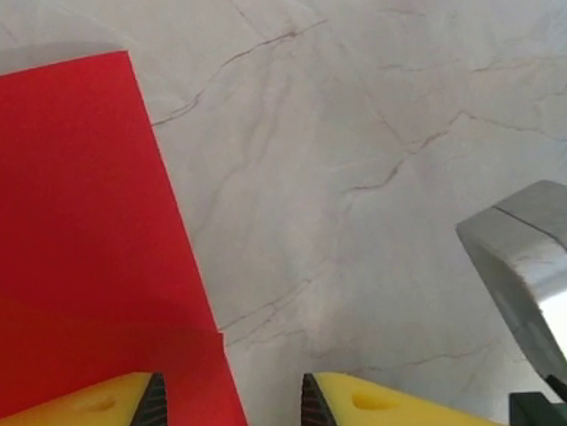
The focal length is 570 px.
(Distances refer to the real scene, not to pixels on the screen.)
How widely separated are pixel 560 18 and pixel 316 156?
0.573 feet

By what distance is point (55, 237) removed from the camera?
100 millimetres

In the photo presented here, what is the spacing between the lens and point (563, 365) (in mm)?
108

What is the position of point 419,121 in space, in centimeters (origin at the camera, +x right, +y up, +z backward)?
(4.3, 2.9, -18.4)

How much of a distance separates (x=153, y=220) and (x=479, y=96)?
0.143 m

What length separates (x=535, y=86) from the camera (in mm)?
243

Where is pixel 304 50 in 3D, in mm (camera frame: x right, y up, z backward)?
(5, 42, -147)

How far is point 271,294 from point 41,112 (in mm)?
70

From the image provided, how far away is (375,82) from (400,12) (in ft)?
0.087

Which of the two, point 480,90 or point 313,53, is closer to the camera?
point 313,53

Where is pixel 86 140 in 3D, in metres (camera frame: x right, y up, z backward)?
(-0.037, 0.013, -0.103)

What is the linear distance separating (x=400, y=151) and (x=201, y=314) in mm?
85

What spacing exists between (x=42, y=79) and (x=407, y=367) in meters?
0.136

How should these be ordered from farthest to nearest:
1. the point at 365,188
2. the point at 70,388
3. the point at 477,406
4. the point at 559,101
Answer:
1. the point at 559,101
2. the point at 477,406
3. the point at 365,188
4. the point at 70,388

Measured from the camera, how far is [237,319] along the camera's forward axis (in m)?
0.133

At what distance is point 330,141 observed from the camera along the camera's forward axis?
155 mm

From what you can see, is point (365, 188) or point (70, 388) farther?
point (365, 188)

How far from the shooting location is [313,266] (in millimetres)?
151

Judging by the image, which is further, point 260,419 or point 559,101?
point 559,101

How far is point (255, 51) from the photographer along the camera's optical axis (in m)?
0.136

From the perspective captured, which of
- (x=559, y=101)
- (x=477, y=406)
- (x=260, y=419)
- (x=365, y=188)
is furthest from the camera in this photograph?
(x=559, y=101)

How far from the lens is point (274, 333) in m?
0.141

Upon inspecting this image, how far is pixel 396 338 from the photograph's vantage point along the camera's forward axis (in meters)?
0.176
